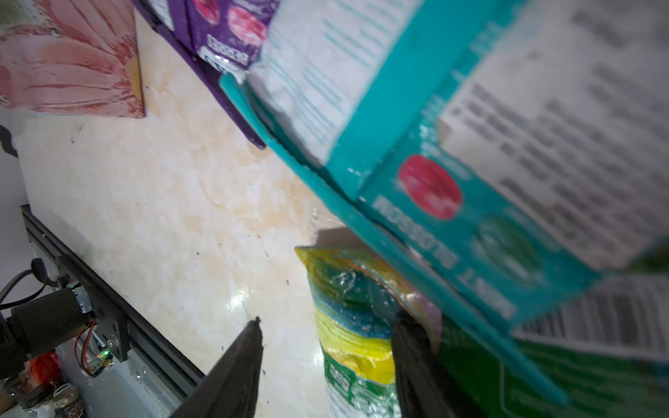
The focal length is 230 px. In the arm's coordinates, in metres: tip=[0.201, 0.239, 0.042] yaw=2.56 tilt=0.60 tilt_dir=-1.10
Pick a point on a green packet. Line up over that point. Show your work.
Green packet: pixel (354, 347)
Going straight down, the gripper lands at: (335, 315)
Gap right in the picture ≈ 0.010 m
Gap up in the picture ≈ -0.013 m
Picture right, in the arm's axes = (cos(yaw), sin(yaw)) = (cos(2.56), sin(2.56)) = (-0.836, 0.549)
Picture up, in the arm's axes = (-sin(yaw), cos(yaw)) = (-0.549, -0.836)
Move = gap right * picture right + gap up * picture up = 0.010 * (-0.836, 0.549) + (-0.013) * (-0.549, -0.836) = (-0.001, 0.016) m
New position = tip + move = (0.201, 0.239) + (-0.001, 0.016) = (0.200, 0.255) m
Length of the move = sqrt((-0.001)^2 + 0.016^2) = 0.016 m
Lined up before moving (within 0.02 m)? 0.016 < 0.02, so yes
